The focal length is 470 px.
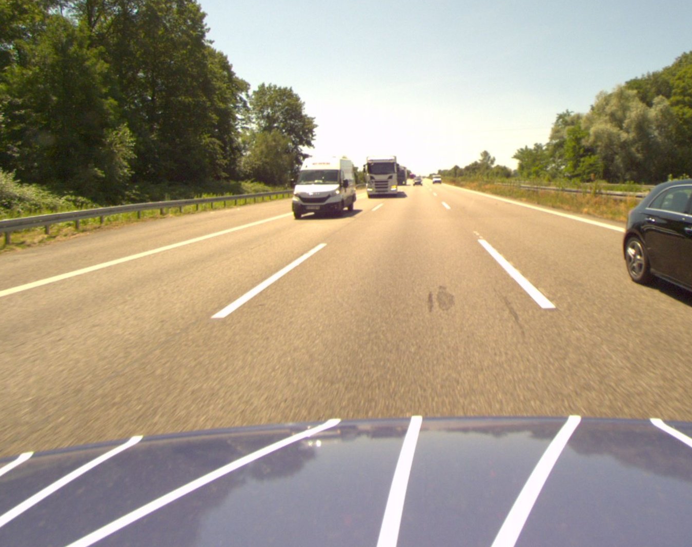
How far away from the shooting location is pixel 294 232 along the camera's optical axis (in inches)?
604

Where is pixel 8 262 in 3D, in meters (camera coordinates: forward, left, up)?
(12.06, 7.48, 0.40)

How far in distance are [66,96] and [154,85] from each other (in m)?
21.0

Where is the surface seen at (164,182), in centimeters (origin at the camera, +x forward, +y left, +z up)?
(4597, 1654, 883)

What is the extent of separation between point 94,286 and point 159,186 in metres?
37.9

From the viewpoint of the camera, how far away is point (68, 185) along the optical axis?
36.0 meters

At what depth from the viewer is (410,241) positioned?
39.3ft

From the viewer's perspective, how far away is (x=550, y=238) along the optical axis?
11363 mm

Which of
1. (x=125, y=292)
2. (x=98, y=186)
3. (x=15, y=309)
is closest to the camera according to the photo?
(x=15, y=309)

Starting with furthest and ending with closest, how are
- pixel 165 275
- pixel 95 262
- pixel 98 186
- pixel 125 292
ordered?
1. pixel 98 186
2. pixel 95 262
3. pixel 165 275
4. pixel 125 292

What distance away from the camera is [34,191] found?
107ft

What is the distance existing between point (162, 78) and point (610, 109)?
217 ft

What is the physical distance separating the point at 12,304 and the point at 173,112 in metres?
56.6

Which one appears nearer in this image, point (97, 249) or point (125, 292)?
point (125, 292)

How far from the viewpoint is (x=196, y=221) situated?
840 inches

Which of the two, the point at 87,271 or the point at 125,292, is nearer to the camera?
the point at 125,292

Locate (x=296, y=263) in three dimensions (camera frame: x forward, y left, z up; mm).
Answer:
(9802, 908, 262)

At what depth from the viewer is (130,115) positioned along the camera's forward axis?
148ft

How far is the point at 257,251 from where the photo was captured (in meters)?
11.6

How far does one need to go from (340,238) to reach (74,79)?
3693cm

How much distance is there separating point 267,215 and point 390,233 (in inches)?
416

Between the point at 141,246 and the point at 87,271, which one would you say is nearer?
the point at 87,271

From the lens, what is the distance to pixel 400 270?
8.46 meters
